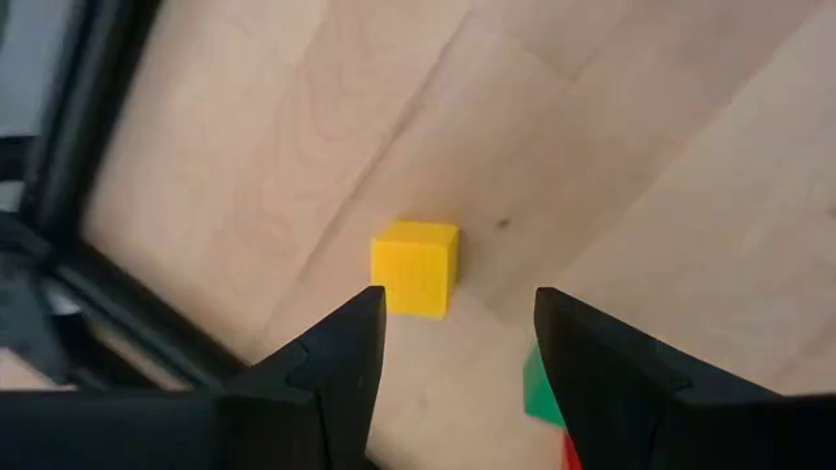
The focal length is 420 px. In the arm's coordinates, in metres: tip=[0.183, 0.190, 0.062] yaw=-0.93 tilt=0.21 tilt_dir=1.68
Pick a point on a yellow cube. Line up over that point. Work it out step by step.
Yellow cube: at (416, 247)
Spot straight below the gripper: (477, 244)
Offset right in the image ≈ -0.020 m
Offset up in the image ≈ 0.006 m
Image right, in the arm's axes = (cos(yaw), sin(yaw)) = (cos(-0.93), sin(-0.93)) = (0.598, -0.802)
Image up, in the arm's axes = (-sin(yaw), cos(yaw)) = (0.802, 0.598)
Move = offset right × image right + offset up × image up = -0.020 × (0.598, -0.802) + 0.006 × (0.802, 0.598) = (-0.007, 0.020) m
Target = tip + move = (0.183, 0.190) + (-0.007, 0.020) = (0.176, 0.210) m
Length of the move = √((-0.007)² + 0.020²) = 0.021 m
Lined up before the move (within 0.02 m)? 0.021 ≥ 0.02, so no
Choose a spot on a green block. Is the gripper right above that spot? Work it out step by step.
Green block: at (541, 404)
Spot straight below the gripper: (477, 244)
Offset right in the image ≈ 0.027 m
Offset up in the image ≈ -0.054 m
Image right, in the arm's axes = (cos(yaw), sin(yaw)) = (cos(-0.93), sin(-0.93)) = (0.598, -0.802)
Image up, in the arm's axes = (-sin(yaw), cos(yaw)) = (0.802, 0.598)
Move = offset right × image right + offset up × image up = 0.027 × (0.598, -0.802) + (-0.054) × (0.802, 0.598) = (-0.027, -0.054) m
Target = tip + move = (0.183, 0.190) + (-0.027, -0.054) = (0.156, 0.136) m
Length of the move = √((-0.027)² + (-0.054)²) = 0.060 m
Lined up (within 0.02 m)? 0.060 ≥ 0.02, so no
